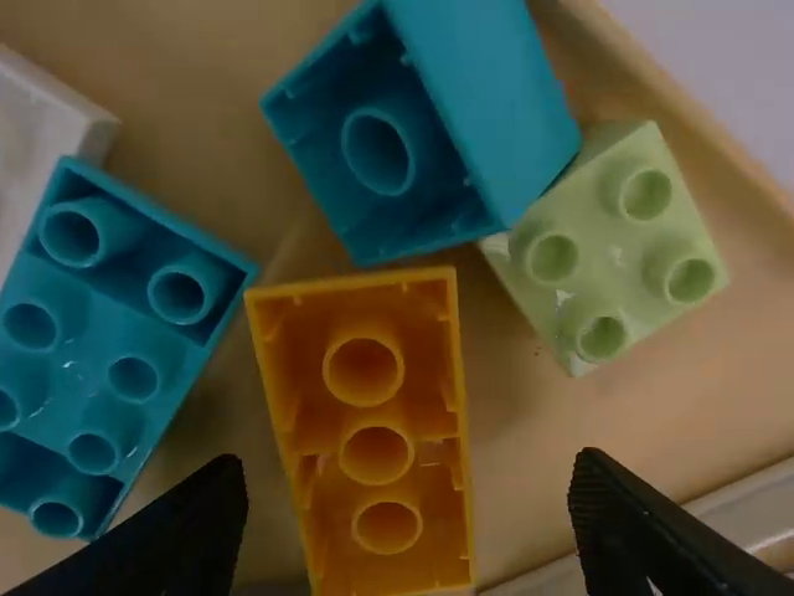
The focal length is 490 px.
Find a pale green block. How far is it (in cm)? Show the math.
Pixel: (619, 253)
Edge pixels: (514, 300), (689, 191)
Size in pixels = sqrt((689 - 514)^2 + (300 - 191)^2) = 206 px
Actual size: about 3.1 cm
Depth = focal length * actual size / size in pixels = 490 * 3.1 / 206 = 7.4 cm
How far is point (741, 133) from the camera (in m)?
0.093
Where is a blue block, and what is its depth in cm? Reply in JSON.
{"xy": [496, 99], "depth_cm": 6.4}
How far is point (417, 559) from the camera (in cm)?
9.3
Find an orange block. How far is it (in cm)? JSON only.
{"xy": [434, 545], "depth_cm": 9.4}
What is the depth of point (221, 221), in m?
0.091
